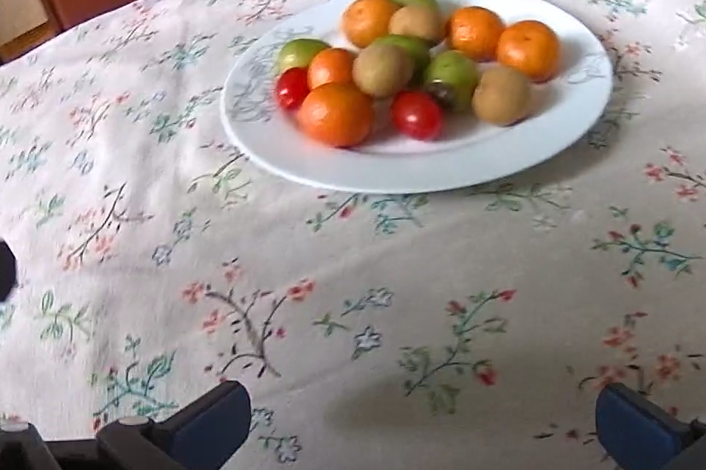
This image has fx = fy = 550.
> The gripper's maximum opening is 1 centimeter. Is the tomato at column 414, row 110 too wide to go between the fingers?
Yep
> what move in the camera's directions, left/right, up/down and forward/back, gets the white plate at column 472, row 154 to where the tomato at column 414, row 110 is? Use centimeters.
2.5 centimeters left / 2.1 centimeters up / 0.7 centimeters forward
